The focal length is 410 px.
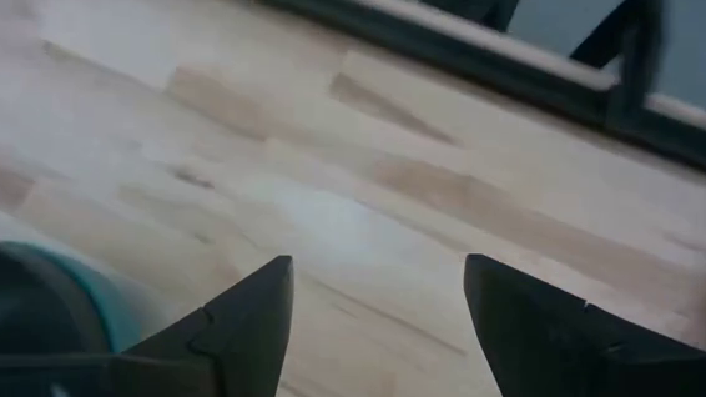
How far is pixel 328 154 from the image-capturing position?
11.49 inches

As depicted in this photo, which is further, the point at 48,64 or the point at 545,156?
the point at 48,64

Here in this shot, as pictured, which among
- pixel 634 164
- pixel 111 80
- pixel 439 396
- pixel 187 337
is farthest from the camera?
pixel 111 80

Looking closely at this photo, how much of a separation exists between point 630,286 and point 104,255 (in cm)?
36.2

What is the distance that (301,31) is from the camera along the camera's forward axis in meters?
0.31

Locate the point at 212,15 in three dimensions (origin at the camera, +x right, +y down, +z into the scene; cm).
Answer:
(-11.1, -14.4, 31.5)

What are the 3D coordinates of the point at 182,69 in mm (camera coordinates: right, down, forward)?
(-132, -100, 307)

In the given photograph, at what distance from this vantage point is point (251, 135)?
0.971 ft

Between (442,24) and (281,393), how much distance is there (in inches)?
11.06

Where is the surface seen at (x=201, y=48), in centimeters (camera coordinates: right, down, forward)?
(-11.8, -11.7, 31.0)

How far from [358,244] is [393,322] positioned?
0.06 metres

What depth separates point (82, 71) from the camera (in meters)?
0.31

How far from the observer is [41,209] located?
0.29 m

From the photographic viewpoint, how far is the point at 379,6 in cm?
29.9

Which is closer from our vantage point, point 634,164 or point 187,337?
point 187,337

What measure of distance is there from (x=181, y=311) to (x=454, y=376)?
188 mm

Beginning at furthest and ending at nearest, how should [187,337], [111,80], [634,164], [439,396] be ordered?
[111,80]
[634,164]
[439,396]
[187,337]

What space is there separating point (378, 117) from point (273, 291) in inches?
9.01

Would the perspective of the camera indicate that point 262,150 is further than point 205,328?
Yes

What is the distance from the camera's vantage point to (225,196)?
0.945 ft

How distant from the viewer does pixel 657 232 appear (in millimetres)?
275

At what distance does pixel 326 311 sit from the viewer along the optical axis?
272 millimetres

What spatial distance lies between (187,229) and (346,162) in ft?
0.40
